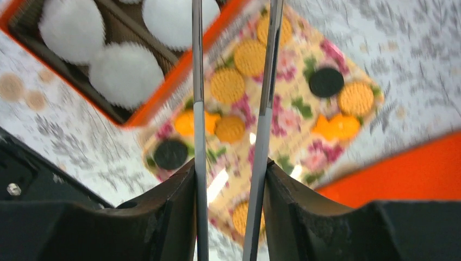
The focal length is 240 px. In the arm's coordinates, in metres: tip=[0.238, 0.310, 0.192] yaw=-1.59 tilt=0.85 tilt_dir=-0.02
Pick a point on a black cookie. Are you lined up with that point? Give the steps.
Black cookie: pixel (327, 79)
Where the gripper would land if it went straight down: (233, 142)
Offset right in the picture ≈ 0.129 m
Offset up in the picture ≈ 0.087 m
Picture right, in the arm's axes = (cos(yaw), sin(yaw)) = (cos(-1.59), sin(-1.59)) = (-0.019, -1.000)
Picture up, in the arm's axes = (-sin(yaw), cos(yaw)) = (1.000, -0.019)
Move = offset right · picture right + offset up · picture up = 0.129 · (-0.019, -1.000) + 0.087 · (1.000, -0.019) = (0.085, -0.131) m
Goal = tip + move = (0.238, 0.310) + (0.085, -0.131) = (0.323, 0.179) m
Distance to move = √(0.085² + (-0.131)²) = 0.156 m
Lined up (within 0.02 m)? 0.156 ≥ 0.02, so no
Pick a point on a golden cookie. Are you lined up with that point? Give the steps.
Golden cookie: pixel (356, 98)
Where the gripper would land if it went straight down: (233, 142)
Offset right in the picture ≈ 0.169 m
Offset up in the picture ≈ 0.061 m
Picture right, in the arm's axes = (cos(yaw), sin(yaw)) = (cos(-1.59), sin(-1.59)) = (-0.019, -1.000)
Picture up, in the arm's axes = (-sin(yaw), cos(yaw)) = (1.000, -0.019)
Move = offset right · picture right + offset up · picture up = 0.169 · (-0.019, -1.000) + 0.061 · (1.000, -0.019) = (0.058, -0.170) m
Goal = tip + move = (0.238, 0.310) + (0.058, -0.170) = (0.296, 0.140) m
Distance to move = √(0.058² + (-0.170)²) = 0.180 m
Lined up (within 0.02 m)? 0.180 ≥ 0.02, so no
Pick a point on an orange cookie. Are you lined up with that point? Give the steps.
Orange cookie: pixel (228, 81)
Where the gripper would land if it went straight down: (233, 142)
Offset right in the picture ≈ -0.007 m
Offset up in the picture ≈ 0.084 m
Picture right, in the arm's axes = (cos(yaw), sin(yaw)) = (cos(-1.59), sin(-1.59)) = (-0.019, -1.000)
Picture up, in the arm's axes = (-sin(yaw), cos(yaw)) = (1.000, -0.019)
Move = offset right · picture right + offset up · picture up = -0.007 · (-0.019, -1.000) + 0.084 · (1.000, -0.019) = (0.084, 0.005) m
Goal = tip + move = (0.238, 0.310) + (0.084, 0.005) = (0.322, 0.315) m
Distance to move = √(0.084² + 0.005²) = 0.084 m
Lined up (within 0.02 m)? 0.084 ≥ 0.02, so no
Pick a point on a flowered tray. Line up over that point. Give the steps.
Flowered tray: pixel (304, 152)
Where the gripper would land if it went straight down: (233, 142)
Offset right in the picture ≈ 0.102 m
Offset up in the picture ≈ -0.015 m
Picture right, in the arm's axes = (cos(yaw), sin(yaw)) = (cos(-1.59), sin(-1.59)) = (-0.019, -1.000)
Picture up, in the arm's axes = (-sin(yaw), cos(yaw)) = (1.000, -0.019)
Move = offset right · picture right + offset up · picture up = 0.102 · (-0.019, -1.000) + (-0.015) · (1.000, -0.019) = (-0.017, -0.102) m
Goal = tip + move = (0.238, 0.310) + (-0.017, -0.102) = (0.221, 0.208) m
Distance to move = √((-0.017)² + (-0.102)²) = 0.103 m
Lined up before moving (within 0.02 m)? 0.103 ≥ 0.02, so no
